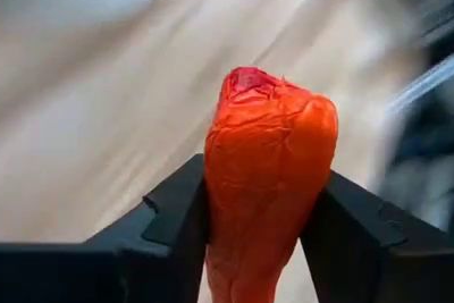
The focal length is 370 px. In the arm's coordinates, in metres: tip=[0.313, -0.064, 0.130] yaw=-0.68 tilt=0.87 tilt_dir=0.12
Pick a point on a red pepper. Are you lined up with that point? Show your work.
Red pepper: at (265, 184)
Going straight down, the gripper lands at: (81, 184)
Offset right in the image: about -0.020 m, after correcting for the viewing angle (in raw pixels, the point is right of the landing spot)
Offset up in the image: about -0.004 m
Image right, in the arm's axes = (cos(yaw), sin(yaw)) = (cos(-0.68), sin(-0.68)) = (0.778, -0.629)
Image up, in the arm's axes = (-sin(yaw), cos(yaw)) = (0.629, 0.778)
Move = offset right * image right + offset up * image up = -0.020 * (0.778, -0.629) + (-0.004) * (0.629, 0.778) = (-0.018, 0.009) m
New position = tip + move = (0.313, -0.064) + (-0.018, 0.009) = (0.295, -0.055) m
Distance to move = sqrt((-0.018)^2 + 0.009^2) = 0.02012 m
Lined up (within 0.02 m)? 0.02012 >= 0.02, so no
